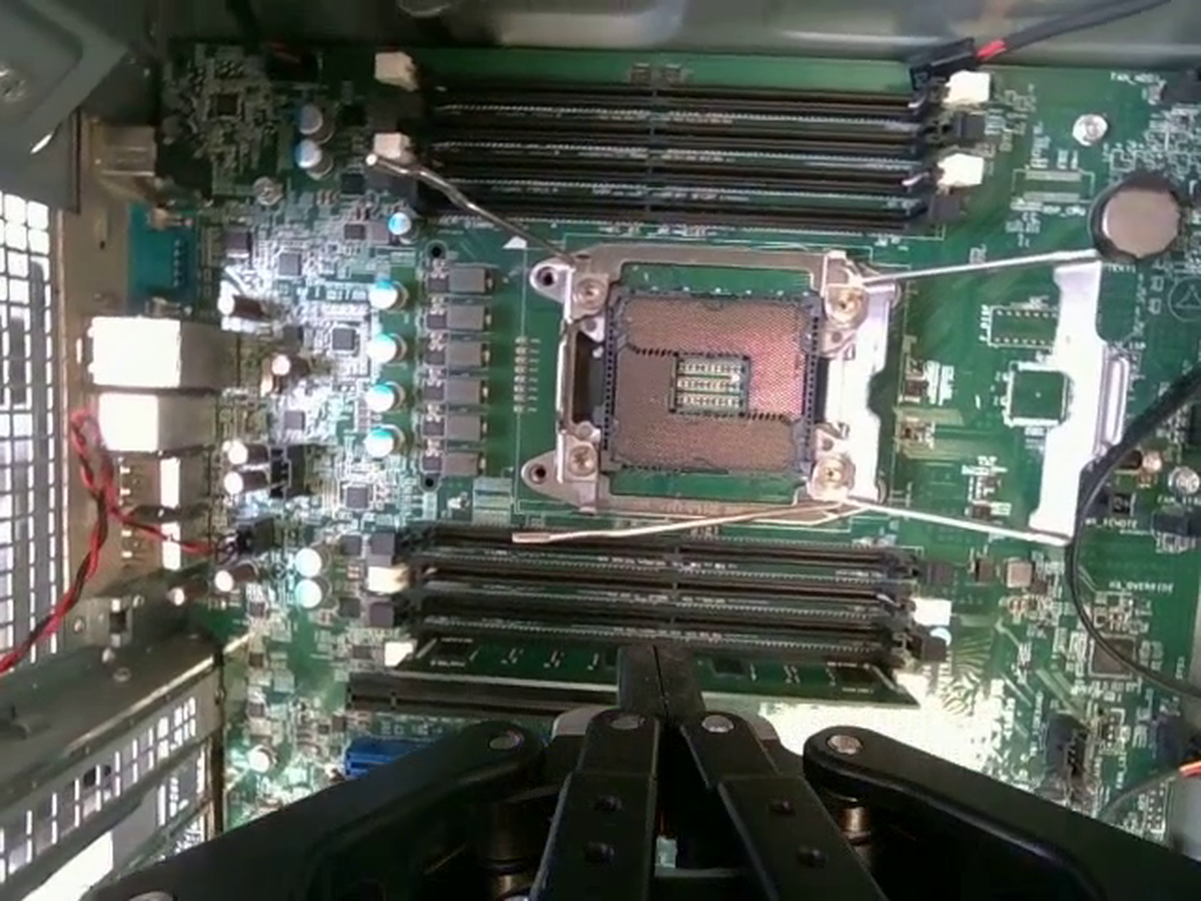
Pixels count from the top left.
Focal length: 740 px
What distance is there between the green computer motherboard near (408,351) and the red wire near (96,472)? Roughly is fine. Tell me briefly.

About 0.09 m apart.

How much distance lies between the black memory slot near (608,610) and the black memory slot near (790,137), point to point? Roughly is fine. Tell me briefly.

Around 0.14 m, point to point.

